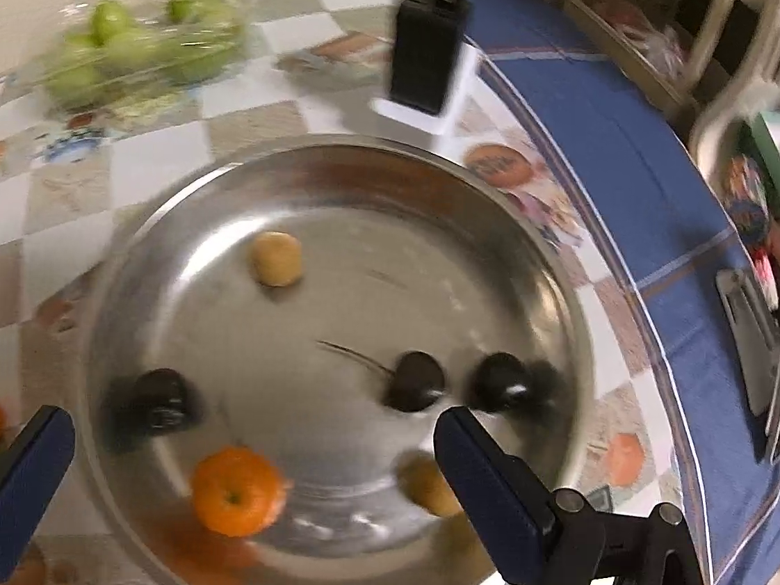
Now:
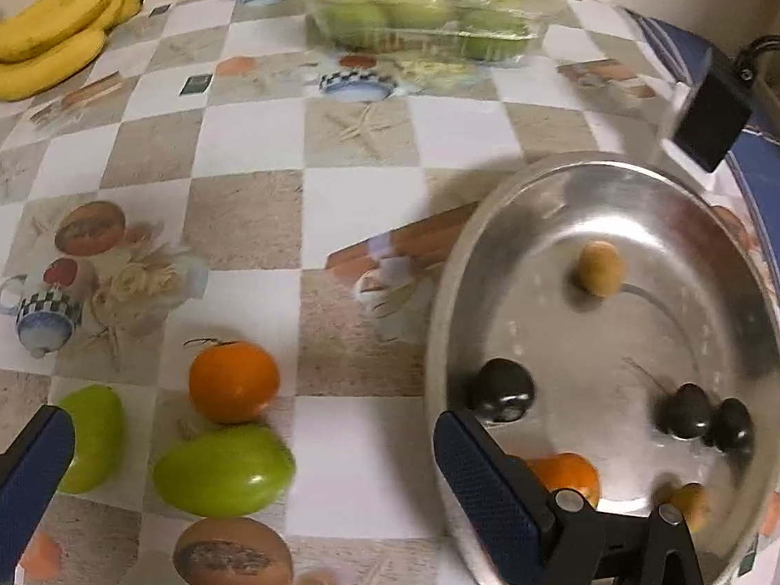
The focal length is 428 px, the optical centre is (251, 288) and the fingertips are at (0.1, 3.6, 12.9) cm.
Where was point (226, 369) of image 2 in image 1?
out of view
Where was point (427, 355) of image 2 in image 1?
[71, 382]
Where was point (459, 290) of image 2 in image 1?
[98, 319]
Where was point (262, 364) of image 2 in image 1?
out of view
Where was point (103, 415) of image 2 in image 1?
out of view
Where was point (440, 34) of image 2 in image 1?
[146, 73]
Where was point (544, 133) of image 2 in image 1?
[245, 136]
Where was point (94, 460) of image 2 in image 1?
out of view
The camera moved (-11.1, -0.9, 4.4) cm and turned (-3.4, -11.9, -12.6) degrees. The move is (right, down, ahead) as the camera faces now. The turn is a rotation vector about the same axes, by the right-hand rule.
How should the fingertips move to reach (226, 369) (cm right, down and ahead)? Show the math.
In image 1: out of view, so can't triangulate
Depth ≈ 16.0 cm
Right of the camera = (x − centre x) × depth ÷ focal length = (226 − 251) × 16.0 ÷ 428 = -0.9 cm
Down from the camera = (y − centre y) × depth ÷ focal length = (369 − 288) × 16.0 ÷ 428 = 3.0 cm
Offset = (right, down, depth) − fingertips = (-0.9, 3.0, 16.0) − (0.1, 3.6, 12.9) = (-1.0, -0.6, 3.1) cm
Would the fingertips close on that exact spot? no
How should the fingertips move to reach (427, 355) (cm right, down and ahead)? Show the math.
In image 1: (71, 382)
Lens distortion: too large to triangulate
Depth ≈ 14.4 cm
Right of the camera ≈ 6.4 cm
Down from the camera ≈ 2.4 cm
Offset = (right, down, depth) − fingertips = (6.4, 2.4, 14.4) − (0.1, 3.6, 12.9) = (6.3, -1.2, 1.5) cm
Would the fingertips close on that exact spot? no
